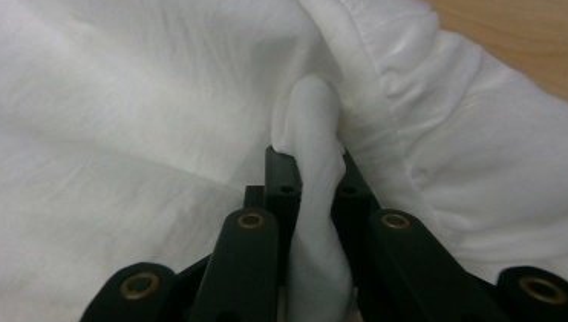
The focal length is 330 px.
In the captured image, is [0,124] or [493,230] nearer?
[493,230]

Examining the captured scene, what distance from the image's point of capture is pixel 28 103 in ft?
0.45

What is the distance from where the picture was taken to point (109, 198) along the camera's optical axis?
0.347ft

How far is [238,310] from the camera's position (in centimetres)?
5.0

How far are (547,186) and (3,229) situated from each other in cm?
16.2

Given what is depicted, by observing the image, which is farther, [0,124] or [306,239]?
[0,124]

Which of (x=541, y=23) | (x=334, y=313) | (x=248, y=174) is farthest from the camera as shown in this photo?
(x=541, y=23)

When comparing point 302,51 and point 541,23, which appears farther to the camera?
point 541,23

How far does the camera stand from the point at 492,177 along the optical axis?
0.10m

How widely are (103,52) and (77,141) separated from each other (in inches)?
1.73

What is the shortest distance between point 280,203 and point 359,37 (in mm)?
80

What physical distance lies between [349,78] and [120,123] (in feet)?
0.29

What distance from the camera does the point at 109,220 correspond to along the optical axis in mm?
101

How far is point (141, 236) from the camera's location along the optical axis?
0.10 m

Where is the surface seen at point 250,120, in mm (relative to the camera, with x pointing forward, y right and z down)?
(112, -11, -14)

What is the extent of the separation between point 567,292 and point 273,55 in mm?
92

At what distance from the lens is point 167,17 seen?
12.5cm

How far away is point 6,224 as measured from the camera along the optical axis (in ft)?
0.34

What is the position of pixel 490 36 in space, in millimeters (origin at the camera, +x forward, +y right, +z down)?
(153, 94, -57)

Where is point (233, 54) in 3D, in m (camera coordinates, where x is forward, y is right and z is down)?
(0.115, -0.018, -0.037)

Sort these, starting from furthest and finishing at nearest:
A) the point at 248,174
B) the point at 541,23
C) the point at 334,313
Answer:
the point at 541,23
the point at 248,174
the point at 334,313

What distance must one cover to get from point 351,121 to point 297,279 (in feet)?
0.19

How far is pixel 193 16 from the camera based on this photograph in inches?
4.76
